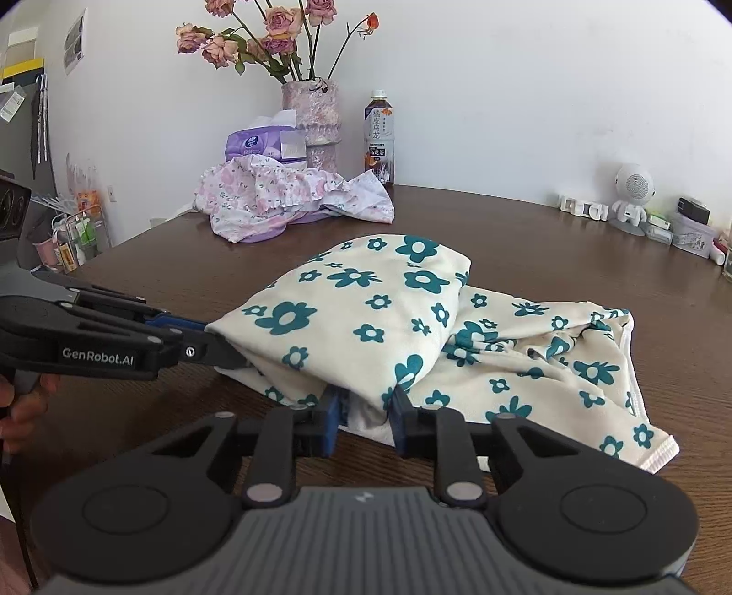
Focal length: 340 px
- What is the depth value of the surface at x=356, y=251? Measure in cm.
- Roughly 26.2 centimetres.
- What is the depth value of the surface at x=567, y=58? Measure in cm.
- Roughly 45.0 centimetres.
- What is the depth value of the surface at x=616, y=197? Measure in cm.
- Roughly 54.2 centimetres.
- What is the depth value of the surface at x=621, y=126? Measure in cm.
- Roughly 46.8 centimetres.
